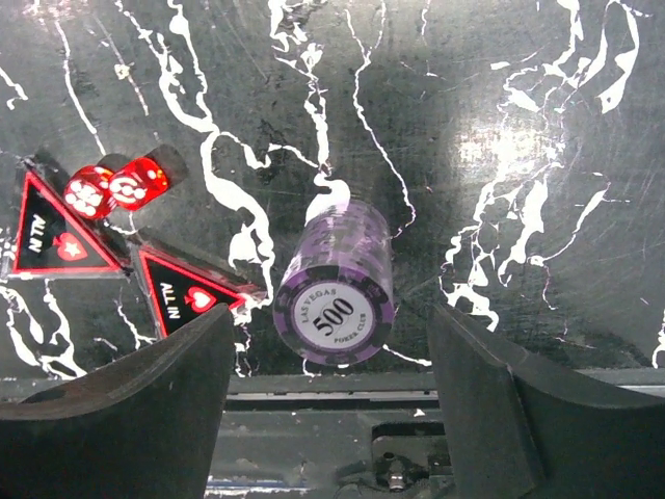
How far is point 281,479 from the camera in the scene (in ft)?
0.94

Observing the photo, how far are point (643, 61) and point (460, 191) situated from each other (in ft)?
0.26

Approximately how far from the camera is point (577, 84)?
17.0 centimetres

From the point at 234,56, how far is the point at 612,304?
0.658 ft

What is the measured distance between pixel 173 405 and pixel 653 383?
0.781ft

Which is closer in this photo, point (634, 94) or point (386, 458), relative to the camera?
point (634, 94)

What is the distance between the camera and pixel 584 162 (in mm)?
182

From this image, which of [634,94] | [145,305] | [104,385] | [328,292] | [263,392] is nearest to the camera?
[104,385]

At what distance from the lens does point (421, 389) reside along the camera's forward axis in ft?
0.80

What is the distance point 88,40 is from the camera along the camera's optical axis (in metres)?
0.18

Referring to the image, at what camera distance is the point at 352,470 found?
0.28 metres

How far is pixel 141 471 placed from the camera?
0.08 m

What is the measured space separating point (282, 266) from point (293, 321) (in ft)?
0.23

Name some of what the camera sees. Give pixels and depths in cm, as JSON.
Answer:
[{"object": "metal rail", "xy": [395, 416], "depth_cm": 25.5}]

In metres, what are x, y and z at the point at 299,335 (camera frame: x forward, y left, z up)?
(0.153, 0.011, -0.029)

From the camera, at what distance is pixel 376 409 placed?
25.6 centimetres

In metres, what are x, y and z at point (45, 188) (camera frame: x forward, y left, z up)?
(0.208, 0.133, 0.028)

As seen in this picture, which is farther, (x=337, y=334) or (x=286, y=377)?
(x=286, y=377)
